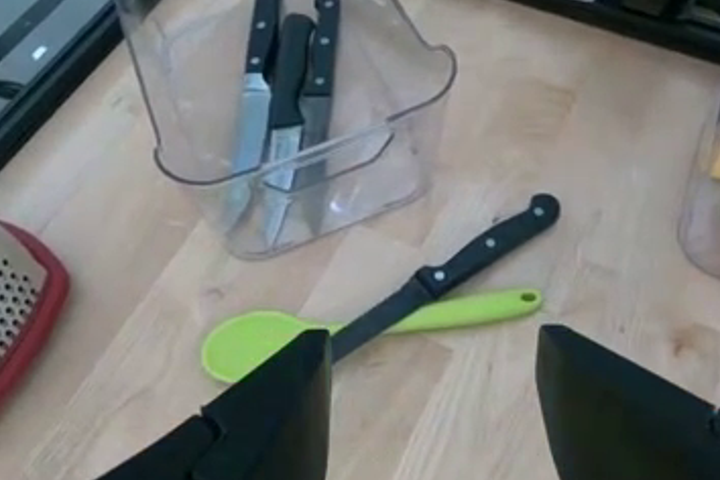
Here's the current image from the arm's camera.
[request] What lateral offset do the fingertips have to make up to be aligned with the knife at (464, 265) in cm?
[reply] 4.7 cm to the right
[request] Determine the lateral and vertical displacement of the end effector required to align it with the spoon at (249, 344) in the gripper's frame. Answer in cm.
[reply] 8.0 cm to the left, 13.7 cm down
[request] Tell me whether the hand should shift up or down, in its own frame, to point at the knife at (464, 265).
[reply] down
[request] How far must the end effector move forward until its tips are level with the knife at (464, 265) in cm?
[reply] approx. 26.9 cm
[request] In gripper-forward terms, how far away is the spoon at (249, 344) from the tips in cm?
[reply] approx. 24.3 cm
